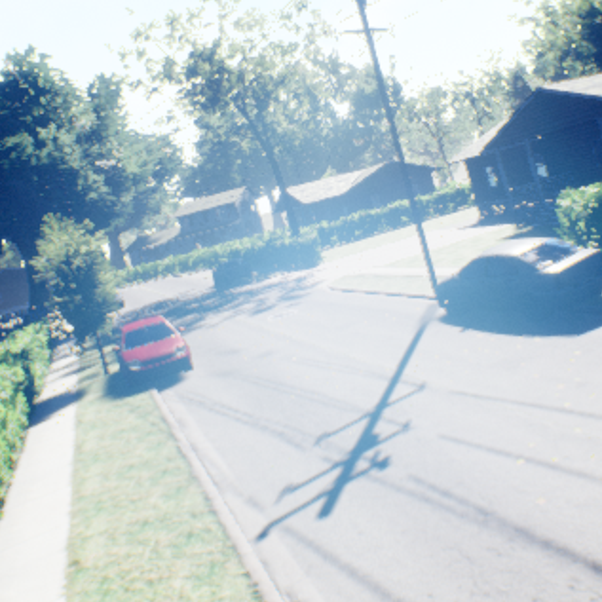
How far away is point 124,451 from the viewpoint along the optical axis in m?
13.0

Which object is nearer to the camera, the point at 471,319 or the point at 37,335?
the point at 471,319

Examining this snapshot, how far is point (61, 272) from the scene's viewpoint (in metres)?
21.1

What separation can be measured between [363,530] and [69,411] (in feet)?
40.8

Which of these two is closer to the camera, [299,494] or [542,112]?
[299,494]

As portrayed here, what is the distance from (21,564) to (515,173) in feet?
121

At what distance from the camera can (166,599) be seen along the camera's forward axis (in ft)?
24.4

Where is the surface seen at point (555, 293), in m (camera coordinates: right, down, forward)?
(5.57, -0.24, 13.23)

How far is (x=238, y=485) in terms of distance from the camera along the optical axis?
33.2ft

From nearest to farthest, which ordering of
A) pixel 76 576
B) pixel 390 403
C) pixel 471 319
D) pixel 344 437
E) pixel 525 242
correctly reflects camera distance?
pixel 76 576 → pixel 344 437 → pixel 390 403 → pixel 525 242 → pixel 471 319

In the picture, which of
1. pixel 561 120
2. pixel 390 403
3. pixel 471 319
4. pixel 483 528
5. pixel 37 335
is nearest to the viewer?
pixel 483 528

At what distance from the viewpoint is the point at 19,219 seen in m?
60.5

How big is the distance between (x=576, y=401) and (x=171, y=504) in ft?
20.3

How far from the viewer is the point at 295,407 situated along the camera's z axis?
42.5 ft

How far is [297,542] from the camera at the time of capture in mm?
7991

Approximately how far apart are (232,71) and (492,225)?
23289 millimetres

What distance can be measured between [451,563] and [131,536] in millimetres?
4565

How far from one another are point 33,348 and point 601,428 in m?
17.3

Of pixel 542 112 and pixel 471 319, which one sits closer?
pixel 471 319

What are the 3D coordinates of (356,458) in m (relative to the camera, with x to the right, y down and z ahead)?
(0.86, 2.25, 9.75)

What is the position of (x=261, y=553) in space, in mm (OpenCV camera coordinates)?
(-443, 2878, 8000)

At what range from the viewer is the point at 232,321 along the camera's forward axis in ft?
87.3

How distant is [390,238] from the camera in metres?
47.3
